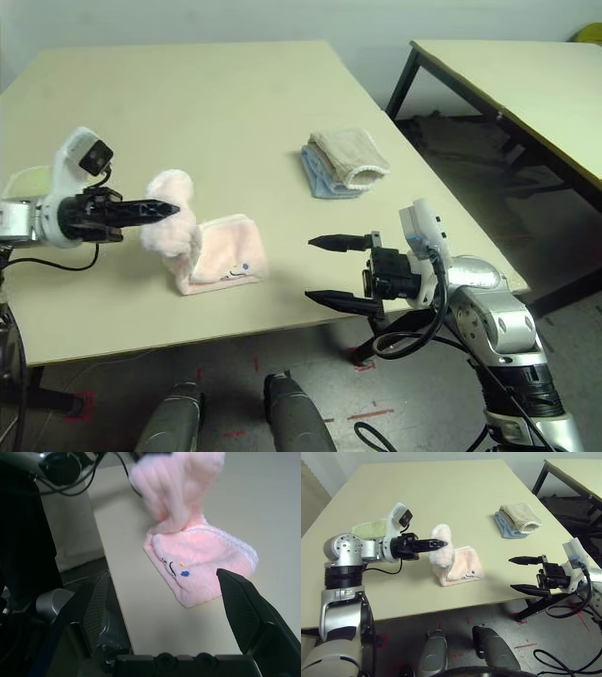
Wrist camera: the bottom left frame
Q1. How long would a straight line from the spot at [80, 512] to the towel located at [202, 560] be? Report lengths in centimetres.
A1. 95 centimetres

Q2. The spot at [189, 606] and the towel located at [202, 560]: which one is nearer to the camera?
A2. The spot at [189, 606]

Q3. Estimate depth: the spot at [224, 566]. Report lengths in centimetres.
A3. 26 centimetres

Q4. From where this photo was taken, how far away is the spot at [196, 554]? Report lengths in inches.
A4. 11 inches

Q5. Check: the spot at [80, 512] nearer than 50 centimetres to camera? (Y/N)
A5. N

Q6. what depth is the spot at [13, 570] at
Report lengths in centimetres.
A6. 55 centimetres

